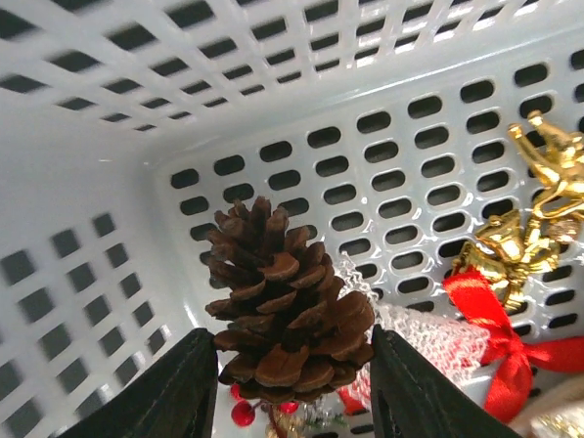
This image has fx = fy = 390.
Question: Depth reading at the red ribbon bow @ (492, 321)? [centimeters] Return JSON.
Answer: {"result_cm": 12.9}

Question: how about the brown pine cone @ (288, 302), is it farther than 20 cm from the camera
Return JSON.
Answer: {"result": false}

Question: how far apart the spot at pixel (425, 303) and the red ribbon bow @ (492, 321)
[centimeters] Return JSON.
Answer: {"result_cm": 2.3}

Question: Could you estimate how far the spot at pixel (424, 354) is from the camera? [centimeters] Return JSON.
Answer: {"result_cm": 12.6}

Question: What distance separates the spot at pixel (493, 306) from the camera? [centimeters] Return JSON.
Answer: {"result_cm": 12.5}

Question: Please compute the straight-line distance between the spot at pixel (424, 354) and the brown pine cone @ (288, 302). [centimeters] Return JSON.
Answer: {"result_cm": 6.3}

Question: In three-dimensional space, how far apart are the spot at pixel (90, 259) and the spot at pixel (135, 213)? [centimeters] Return JSON.
Answer: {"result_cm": 2.2}

